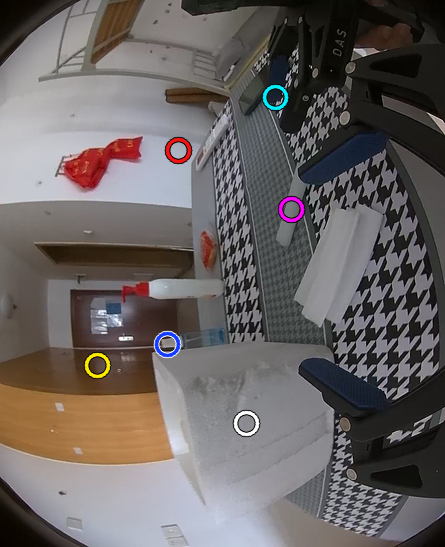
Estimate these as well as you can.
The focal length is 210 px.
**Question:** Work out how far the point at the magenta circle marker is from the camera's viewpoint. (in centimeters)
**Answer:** In camera coordinates, the point at the magenta circle marker has a depth of 24.7 cm.

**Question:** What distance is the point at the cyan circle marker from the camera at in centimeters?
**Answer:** The estimated depth of the point at the cyan circle marker from the camera is 16.5 cm.

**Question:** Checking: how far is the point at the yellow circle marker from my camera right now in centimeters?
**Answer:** The point at the yellow circle marker has a depth from the camera of 174.2 cm.

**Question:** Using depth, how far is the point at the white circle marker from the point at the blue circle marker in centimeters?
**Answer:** A string stretched from the point at the white circle marker to the point at the blue circle marker would measure 28.1 cm.

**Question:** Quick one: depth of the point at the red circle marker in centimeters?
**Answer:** The depth at the point at the red circle marker is 151.9 cm.

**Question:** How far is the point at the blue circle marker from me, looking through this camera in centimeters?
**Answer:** The distance between the camera and the point at the blue circle marker comes out to 37.2 cm.

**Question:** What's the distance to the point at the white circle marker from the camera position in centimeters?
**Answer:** The picture puts the point at the white circle marker at a depth of 13.1 cm.

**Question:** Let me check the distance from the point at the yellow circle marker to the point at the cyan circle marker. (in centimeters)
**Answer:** The point at the yellow circle marker and the point at the cyan circle marker are 253.2 cm apart.

